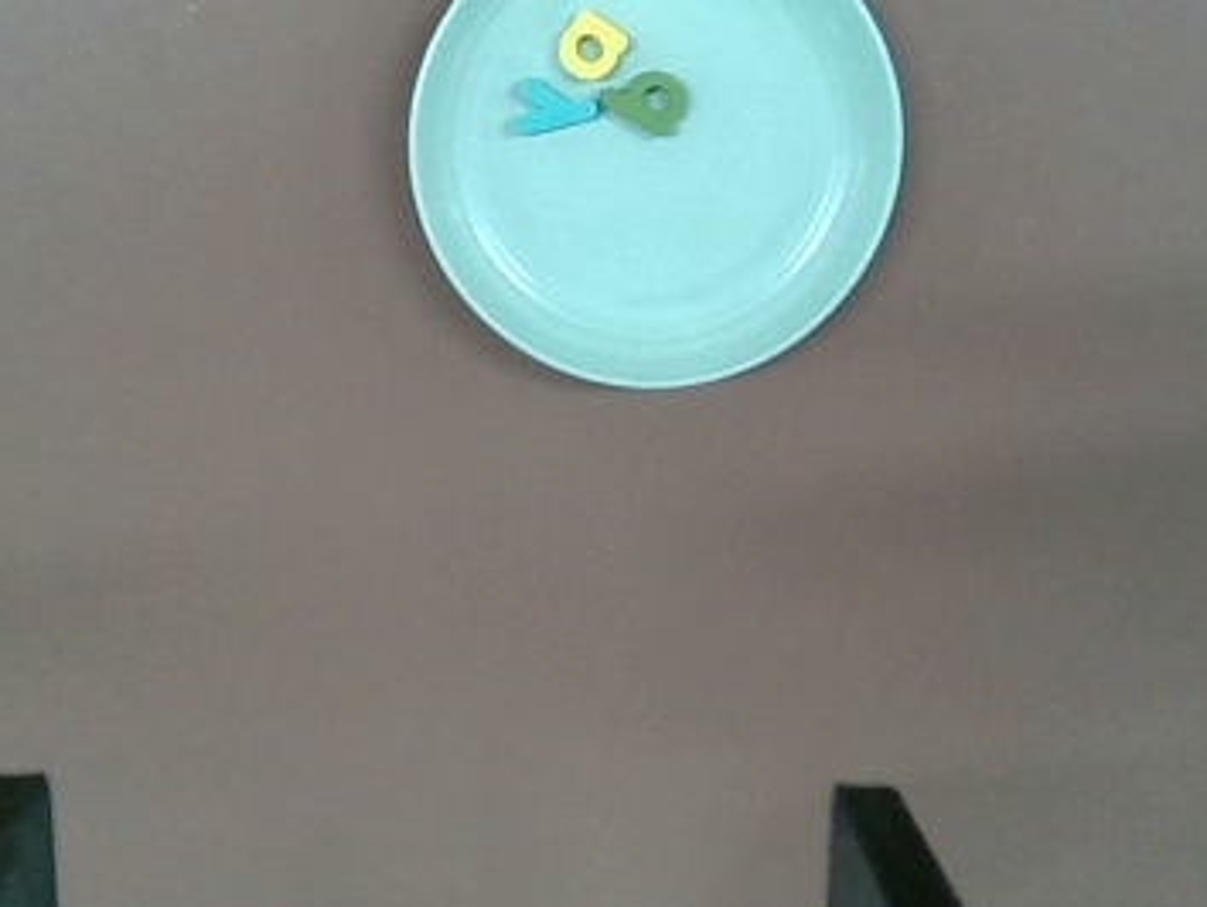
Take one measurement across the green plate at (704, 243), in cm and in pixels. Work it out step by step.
Real size ≈ 20.0 cm
Edge pixels: (410, 143), (905, 143)
Size in pixels = 905 − 410 = 495 px
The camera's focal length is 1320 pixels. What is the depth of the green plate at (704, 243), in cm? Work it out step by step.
Distance from the camera = focal length × real size / size in pixels = 1320 × 20.0 / 495 = 53.3 cm
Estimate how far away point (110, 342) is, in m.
0.582
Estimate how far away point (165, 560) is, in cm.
60.4
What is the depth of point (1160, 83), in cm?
54.9
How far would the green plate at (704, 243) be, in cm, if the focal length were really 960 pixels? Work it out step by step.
Distance from the camera = focal length × real size / size in pixels = 960 × 20.0 / 495 = 38.8 cm
